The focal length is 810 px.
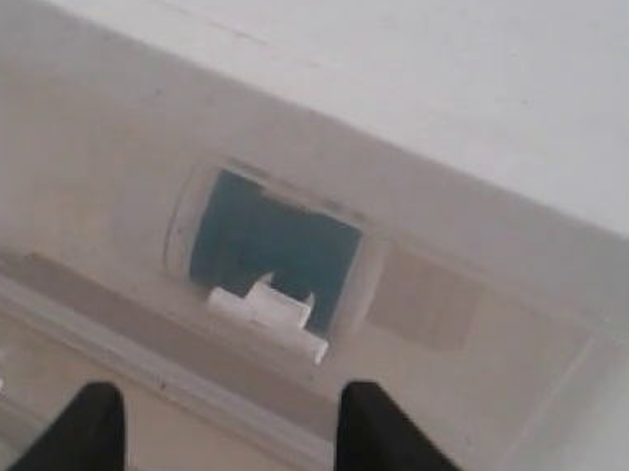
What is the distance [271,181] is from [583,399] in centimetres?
8.6

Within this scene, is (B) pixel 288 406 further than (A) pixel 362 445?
Yes

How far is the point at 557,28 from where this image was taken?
0.751 ft

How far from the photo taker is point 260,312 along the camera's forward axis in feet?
0.637

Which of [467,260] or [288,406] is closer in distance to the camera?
[467,260]

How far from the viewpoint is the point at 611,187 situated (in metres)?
0.159

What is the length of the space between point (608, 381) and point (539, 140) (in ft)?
0.176

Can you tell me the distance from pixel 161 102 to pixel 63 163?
5.0 centimetres

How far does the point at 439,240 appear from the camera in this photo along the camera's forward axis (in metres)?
0.158

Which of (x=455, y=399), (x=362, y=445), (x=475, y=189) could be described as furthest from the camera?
(x=455, y=399)

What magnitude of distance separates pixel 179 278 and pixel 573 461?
105 mm

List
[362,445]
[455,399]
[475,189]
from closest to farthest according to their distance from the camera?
[362,445] → [475,189] → [455,399]

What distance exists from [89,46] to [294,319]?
0.078 m

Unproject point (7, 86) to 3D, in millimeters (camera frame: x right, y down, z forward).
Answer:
(-74, -36, 191)

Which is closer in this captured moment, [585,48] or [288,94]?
[288,94]

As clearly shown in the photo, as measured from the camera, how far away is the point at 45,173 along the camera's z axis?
20.5 cm

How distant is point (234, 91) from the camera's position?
0.520 ft

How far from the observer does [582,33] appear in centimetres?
22.9

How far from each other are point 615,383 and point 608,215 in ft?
0.153

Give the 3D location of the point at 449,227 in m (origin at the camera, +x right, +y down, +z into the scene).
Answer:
(0.025, -0.002, 0.156)

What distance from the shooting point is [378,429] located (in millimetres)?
102

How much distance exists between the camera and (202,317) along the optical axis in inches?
8.42

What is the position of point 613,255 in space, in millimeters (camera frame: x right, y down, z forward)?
(53, 3, 150)
